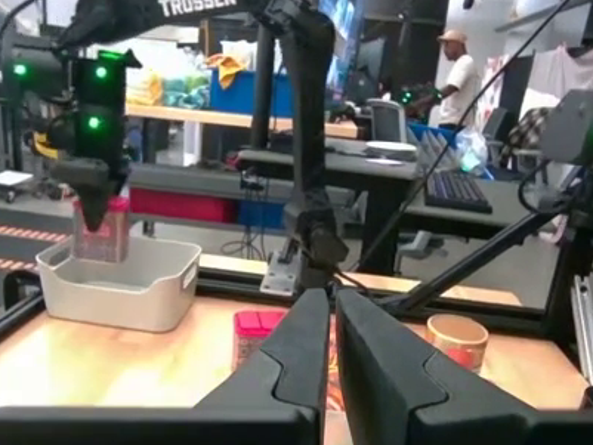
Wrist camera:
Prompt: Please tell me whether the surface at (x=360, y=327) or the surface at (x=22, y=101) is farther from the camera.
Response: the surface at (x=22, y=101)

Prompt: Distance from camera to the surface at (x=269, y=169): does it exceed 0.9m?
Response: yes

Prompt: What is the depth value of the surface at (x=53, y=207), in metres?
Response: 3.88m

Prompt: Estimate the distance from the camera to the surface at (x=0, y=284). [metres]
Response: 2.51m

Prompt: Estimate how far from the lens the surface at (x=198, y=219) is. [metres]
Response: 2.42m

